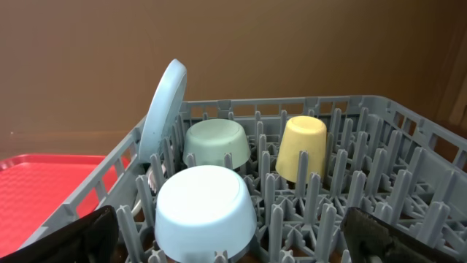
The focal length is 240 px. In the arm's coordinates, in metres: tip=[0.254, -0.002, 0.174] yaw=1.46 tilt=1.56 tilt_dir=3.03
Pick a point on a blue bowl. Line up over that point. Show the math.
Blue bowl: at (205, 212)
Going straight down, the gripper lands: below the picture
Offset right in the picture: about -0.030 m
Offset up in the picture: about 0.103 m
Picture right, in the arm's axes = (cos(yaw), sin(yaw)) = (cos(1.46), sin(1.46)) = (0.111, 0.994)
Picture up, in the arm's axes = (-sin(yaw), cos(yaw)) = (-0.994, 0.111)
Move = offset right * picture right + offset up * picture up = -0.030 * (0.111, 0.994) + 0.103 * (-0.994, 0.111) = (-0.106, -0.018) m
Target = tip + move = (0.254, -0.002) + (-0.106, -0.018) = (0.148, -0.020) m
Distance to move = sqrt((-0.106)^2 + (-0.018)^2) = 0.108 m
Lined up before the move (within 0.02 m)? 0.108 >= 0.02, so no
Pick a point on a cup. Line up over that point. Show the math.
Cup: at (303, 147)
Going straight down, the gripper lands: below the picture
Offset right in the picture: about 0.097 m
Offset up in the picture: about 0.224 m
Picture right, in the arm's axes = (cos(yaw), sin(yaw)) = (cos(1.46), sin(1.46)) = (0.111, 0.994)
Picture up, in the arm's axes = (-sin(yaw), cos(yaw)) = (-0.994, 0.111)
Move = offset right * picture right + offset up * picture up = 0.097 * (0.111, 0.994) + 0.224 * (-0.994, 0.111) = (-0.212, 0.121) m
Target = tip + move = (0.254, -0.002) + (-0.212, 0.121) = (0.042, 0.119) m
Distance to move = sqrt((-0.212)^2 + 0.121^2) = 0.244 m
Lined up before the move (within 0.02 m)? 0.244 >= 0.02, so no
